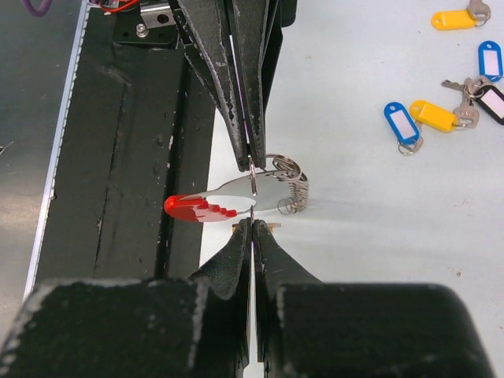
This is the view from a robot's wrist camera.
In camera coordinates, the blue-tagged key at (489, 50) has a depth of 322 mm.
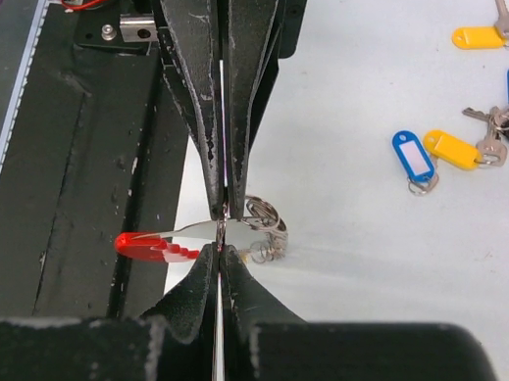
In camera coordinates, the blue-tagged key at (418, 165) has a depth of 321 mm.
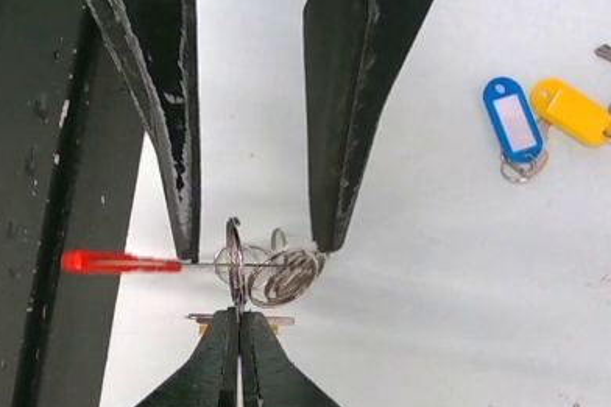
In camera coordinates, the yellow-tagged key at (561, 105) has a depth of 326 mm.
